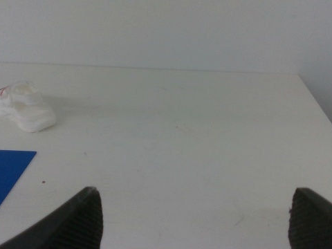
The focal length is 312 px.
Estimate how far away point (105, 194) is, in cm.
33.6
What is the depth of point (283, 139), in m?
0.45
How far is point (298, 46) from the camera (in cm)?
61.7
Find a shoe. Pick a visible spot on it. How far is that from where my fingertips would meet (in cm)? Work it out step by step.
Where the fingertips would meet: at (198, 207), depth ≈ 11.9 cm
Shoe: at (23, 110), depth ≈ 43.8 cm
Ahead = object depth − fingertip depth = 43.8 − 11.9 = 31.9 cm
Right of the fingertips ≈ -22.6 cm
Down from the fingertips ≈ -5.0 cm
Distance = √(ahead² + right² + down²) = √(31.9² + (-22.6)² + (-5.0)²) = 39.4 cm
